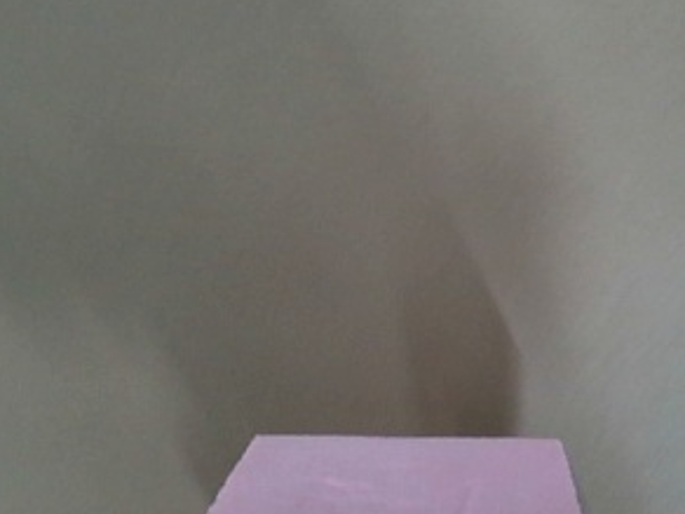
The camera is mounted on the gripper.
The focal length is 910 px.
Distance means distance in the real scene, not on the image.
The straight-line distance between the point at (17,447) and the point at (132,146) is 0.080 m.
Between the point at (12,496) and the point at (90,334), the distance is 0.048 m.
The distance separating the point at (242,491) and the point at (188,475) is roughly 0.079 m.
